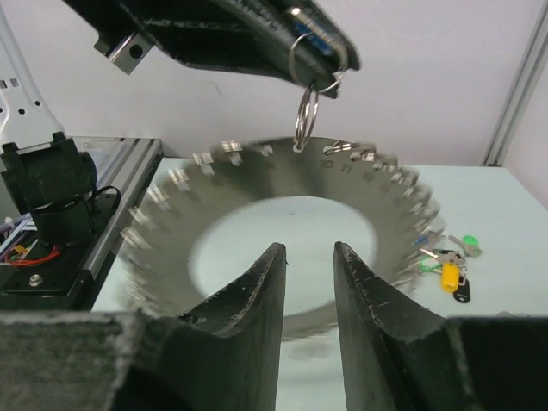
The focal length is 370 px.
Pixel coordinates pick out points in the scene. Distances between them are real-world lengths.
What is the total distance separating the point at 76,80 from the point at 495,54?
0.795 m

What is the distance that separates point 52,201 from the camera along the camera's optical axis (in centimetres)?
45.4

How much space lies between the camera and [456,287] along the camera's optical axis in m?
0.464

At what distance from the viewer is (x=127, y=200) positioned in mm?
613

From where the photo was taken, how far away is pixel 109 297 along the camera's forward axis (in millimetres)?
458

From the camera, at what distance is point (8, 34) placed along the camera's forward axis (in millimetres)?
417

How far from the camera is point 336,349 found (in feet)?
1.320

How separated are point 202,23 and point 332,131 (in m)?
0.658

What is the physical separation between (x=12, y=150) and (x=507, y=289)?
0.618m

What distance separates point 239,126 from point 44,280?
1.449 ft

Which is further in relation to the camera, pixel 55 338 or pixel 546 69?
pixel 546 69

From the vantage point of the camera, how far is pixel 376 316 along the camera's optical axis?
74 millimetres

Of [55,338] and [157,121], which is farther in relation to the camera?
[157,121]

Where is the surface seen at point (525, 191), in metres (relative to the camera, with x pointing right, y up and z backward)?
(0.482, 0.026, -0.662)

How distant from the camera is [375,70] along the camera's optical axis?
0.695m

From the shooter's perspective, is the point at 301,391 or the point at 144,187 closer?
the point at 301,391

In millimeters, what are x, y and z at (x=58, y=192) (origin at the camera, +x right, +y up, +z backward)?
(-247, 15, -454)
